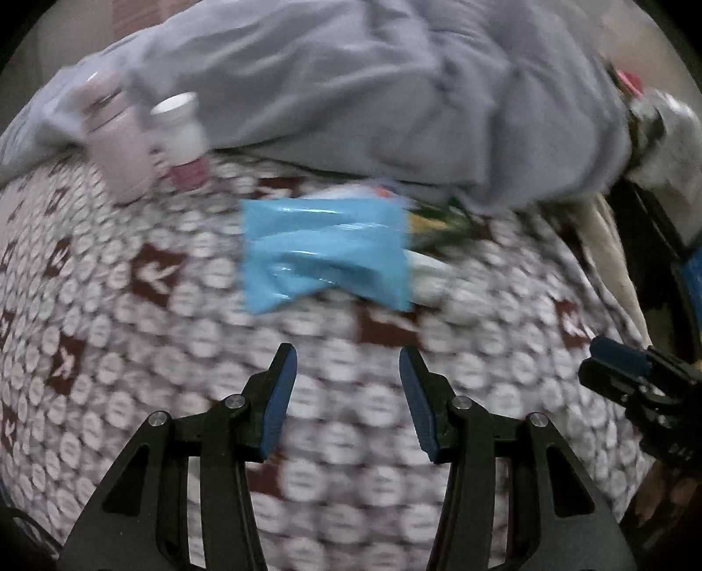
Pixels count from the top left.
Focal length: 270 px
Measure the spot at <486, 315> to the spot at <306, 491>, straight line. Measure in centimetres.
Around 18.8 cm, point to point.

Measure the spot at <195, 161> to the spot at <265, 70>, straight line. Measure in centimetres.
Around 11.3 cm, point to point.

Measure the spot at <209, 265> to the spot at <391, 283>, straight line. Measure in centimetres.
Around 14.9 cm, point to point.

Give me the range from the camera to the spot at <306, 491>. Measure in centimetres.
About 12.8 cm.

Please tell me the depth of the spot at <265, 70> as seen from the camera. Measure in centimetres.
Around 18.4 cm.

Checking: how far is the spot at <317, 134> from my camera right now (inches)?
The depth is 8.8 in.

